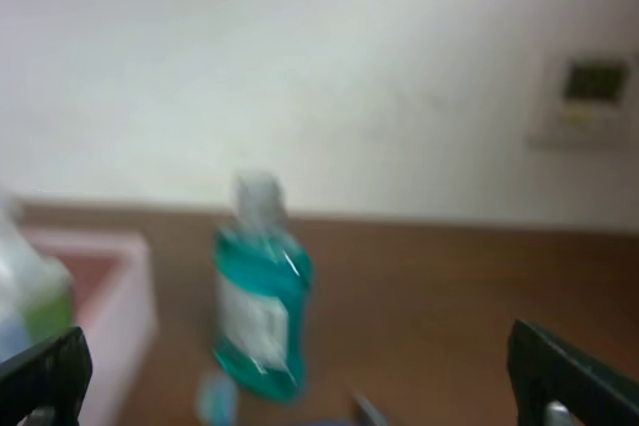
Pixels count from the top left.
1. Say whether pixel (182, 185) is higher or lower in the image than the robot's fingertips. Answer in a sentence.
Pixel (182, 185) is higher in the image.
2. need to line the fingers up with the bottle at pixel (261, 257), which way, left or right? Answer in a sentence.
The lateral correction needed for the bottle at pixel (261, 257) is to the left.
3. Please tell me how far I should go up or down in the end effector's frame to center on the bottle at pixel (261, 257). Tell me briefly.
Move 7.5 cm down.
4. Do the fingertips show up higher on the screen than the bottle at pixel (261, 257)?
Nope.
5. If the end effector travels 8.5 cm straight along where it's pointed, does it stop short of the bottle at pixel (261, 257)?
yep
